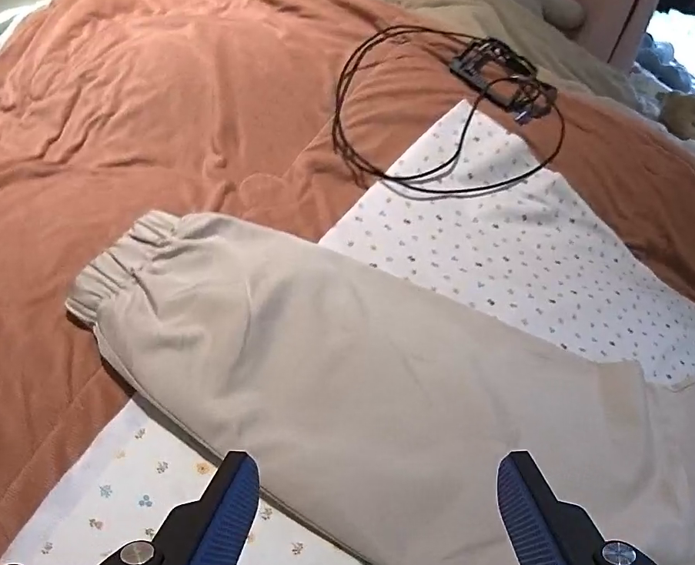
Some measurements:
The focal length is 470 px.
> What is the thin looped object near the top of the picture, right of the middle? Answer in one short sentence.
It is a coiled black cable.
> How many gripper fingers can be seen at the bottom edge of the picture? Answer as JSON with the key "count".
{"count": 2}
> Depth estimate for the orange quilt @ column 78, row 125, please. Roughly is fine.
16 in
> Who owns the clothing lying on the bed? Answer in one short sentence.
I can't tell from the photo who owns it.
